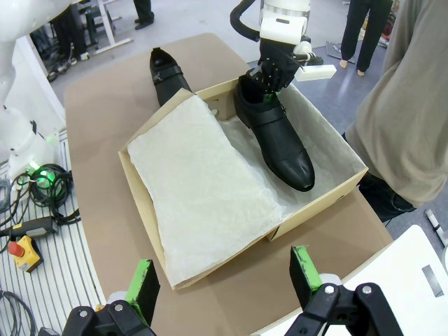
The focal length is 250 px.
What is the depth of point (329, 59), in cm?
235.6
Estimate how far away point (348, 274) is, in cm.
43.4
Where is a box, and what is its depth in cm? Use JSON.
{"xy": [217, 96], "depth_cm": 56.1}
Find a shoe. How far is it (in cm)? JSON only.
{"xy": [285, 154], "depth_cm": 46.6}
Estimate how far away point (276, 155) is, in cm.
47.1
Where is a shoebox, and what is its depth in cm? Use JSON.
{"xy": [339, 169], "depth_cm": 51.3}
